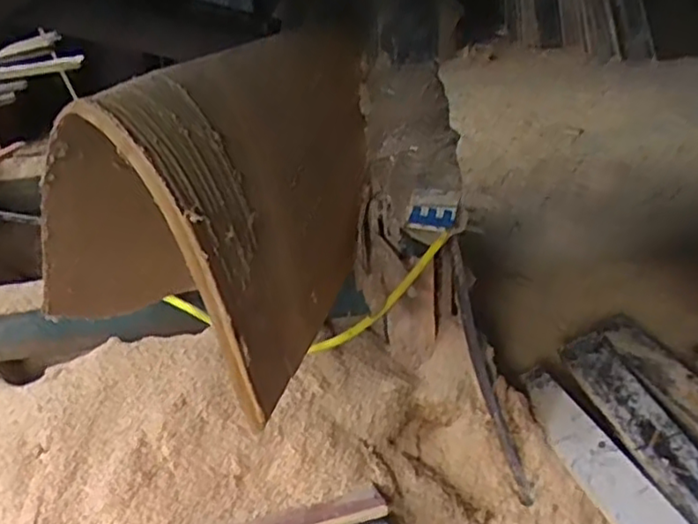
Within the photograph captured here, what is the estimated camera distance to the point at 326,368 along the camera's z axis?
0.84 m

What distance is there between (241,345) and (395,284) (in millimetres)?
279

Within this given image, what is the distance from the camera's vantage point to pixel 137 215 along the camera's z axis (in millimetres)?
654

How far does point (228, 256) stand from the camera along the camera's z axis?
56.7cm

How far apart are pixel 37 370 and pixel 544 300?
2.937 ft

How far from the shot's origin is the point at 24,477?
2.576ft

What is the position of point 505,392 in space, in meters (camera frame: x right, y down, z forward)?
(0.201, 0.167, 0.880)

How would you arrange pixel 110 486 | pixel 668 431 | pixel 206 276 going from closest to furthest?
pixel 206 276 < pixel 110 486 < pixel 668 431

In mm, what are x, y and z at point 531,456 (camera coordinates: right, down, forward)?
(230, 245, 864)

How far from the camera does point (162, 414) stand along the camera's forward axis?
2.578 ft

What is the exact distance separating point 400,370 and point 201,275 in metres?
0.43

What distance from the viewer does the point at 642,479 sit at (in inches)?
31.23

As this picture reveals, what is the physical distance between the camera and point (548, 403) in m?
0.92

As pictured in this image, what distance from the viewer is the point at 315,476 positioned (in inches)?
31.45

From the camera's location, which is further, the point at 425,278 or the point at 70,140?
the point at 425,278

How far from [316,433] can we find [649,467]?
1.301 feet

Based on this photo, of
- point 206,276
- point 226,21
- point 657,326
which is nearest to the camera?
point 206,276

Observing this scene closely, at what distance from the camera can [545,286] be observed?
1345 mm

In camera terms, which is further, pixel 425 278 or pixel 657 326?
pixel 657 326

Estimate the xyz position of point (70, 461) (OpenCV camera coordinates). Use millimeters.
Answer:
(-319, 229, 787)

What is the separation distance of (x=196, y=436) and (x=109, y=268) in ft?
0.75

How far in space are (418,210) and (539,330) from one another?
2.172ft

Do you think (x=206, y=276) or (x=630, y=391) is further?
(x=630, y=391)
